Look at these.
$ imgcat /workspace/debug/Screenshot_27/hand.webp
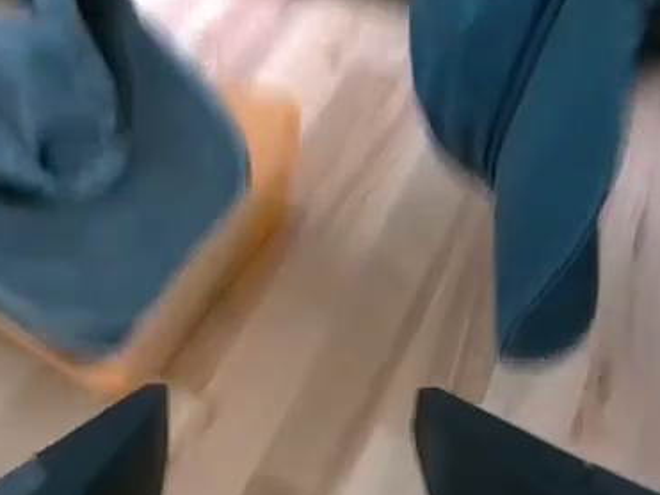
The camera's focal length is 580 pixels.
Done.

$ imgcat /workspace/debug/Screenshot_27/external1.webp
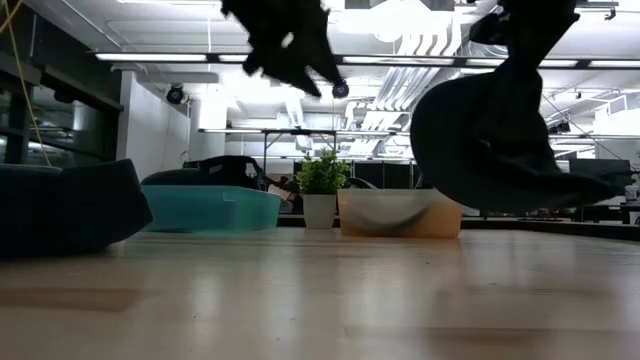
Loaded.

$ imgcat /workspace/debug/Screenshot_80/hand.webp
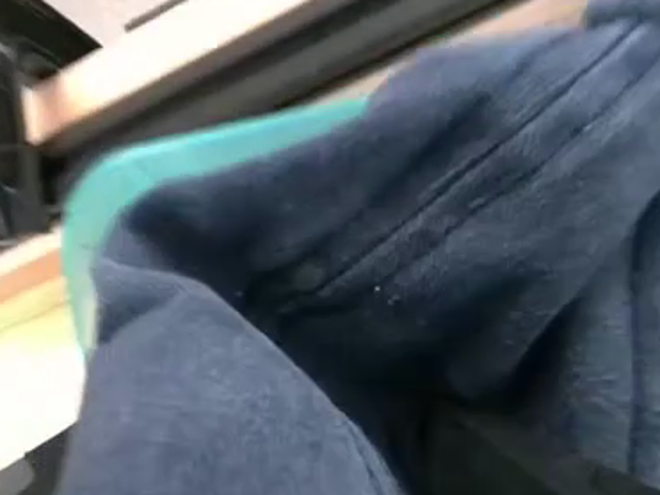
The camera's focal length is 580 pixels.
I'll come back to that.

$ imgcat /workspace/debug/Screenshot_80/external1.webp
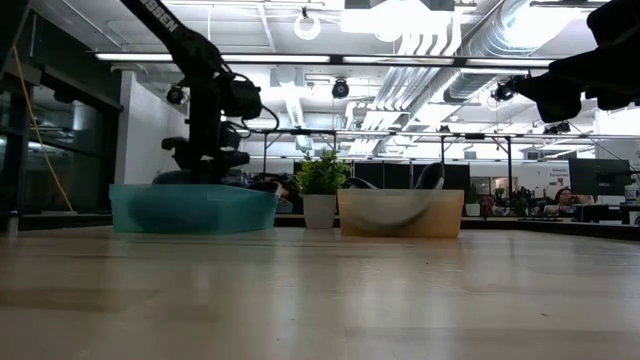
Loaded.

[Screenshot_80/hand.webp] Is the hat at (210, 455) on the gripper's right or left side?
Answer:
left
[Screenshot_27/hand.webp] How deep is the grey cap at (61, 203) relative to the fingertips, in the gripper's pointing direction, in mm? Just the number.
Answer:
227
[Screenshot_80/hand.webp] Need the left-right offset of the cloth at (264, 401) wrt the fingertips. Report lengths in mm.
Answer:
8 to the left
